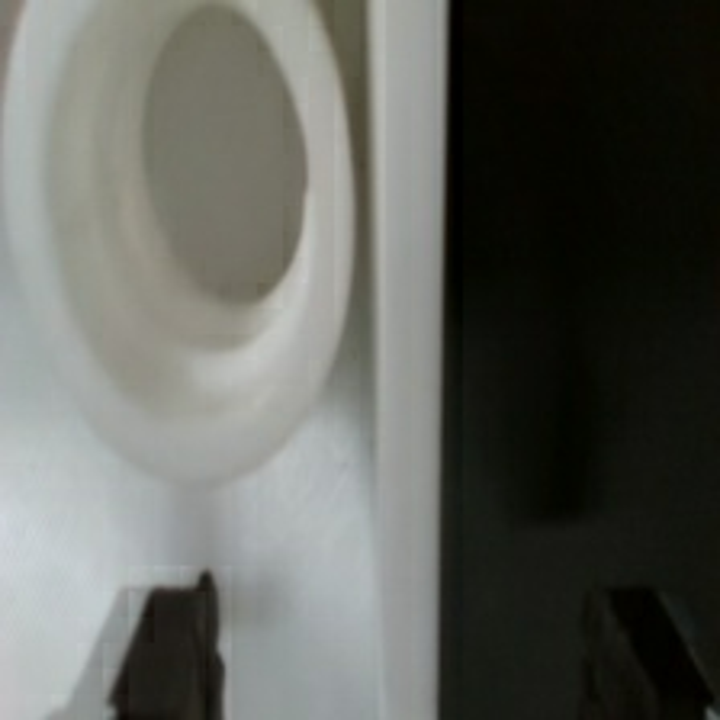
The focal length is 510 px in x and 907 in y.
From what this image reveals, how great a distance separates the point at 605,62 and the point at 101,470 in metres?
0.088

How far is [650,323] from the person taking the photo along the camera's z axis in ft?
0.282

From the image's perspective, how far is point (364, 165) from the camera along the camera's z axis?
0.252 feet

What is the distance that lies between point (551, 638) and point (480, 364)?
0.121 ft

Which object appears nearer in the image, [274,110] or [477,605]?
[274,110]

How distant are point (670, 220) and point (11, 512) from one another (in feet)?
0.368

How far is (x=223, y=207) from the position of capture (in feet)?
0.244

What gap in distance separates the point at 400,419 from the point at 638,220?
0.172ft

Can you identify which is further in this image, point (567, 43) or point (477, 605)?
point (477, 605)

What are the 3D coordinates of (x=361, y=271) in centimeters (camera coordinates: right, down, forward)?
(-0.1, -0.7, 8.1)

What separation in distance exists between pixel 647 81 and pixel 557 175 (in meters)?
0.015

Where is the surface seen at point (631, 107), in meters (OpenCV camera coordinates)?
(0.041, -0.021, 0.078)

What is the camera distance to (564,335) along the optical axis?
0.281 feet

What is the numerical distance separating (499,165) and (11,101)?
0.062m

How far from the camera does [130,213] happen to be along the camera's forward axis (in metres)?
0.063

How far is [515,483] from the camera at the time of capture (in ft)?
0.299

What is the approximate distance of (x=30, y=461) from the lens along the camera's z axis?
0.274ft

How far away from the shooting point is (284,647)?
9.5 cm

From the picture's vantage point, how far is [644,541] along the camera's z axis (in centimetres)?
9.5

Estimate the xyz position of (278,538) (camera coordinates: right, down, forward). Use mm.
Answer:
(-15, 18, 90)
